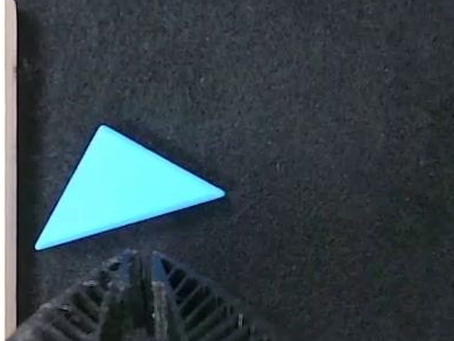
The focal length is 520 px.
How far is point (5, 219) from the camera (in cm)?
13.0
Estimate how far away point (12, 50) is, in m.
0.128
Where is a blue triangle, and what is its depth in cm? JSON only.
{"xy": [123, 183], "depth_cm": 12.5}
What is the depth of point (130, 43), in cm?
13.2
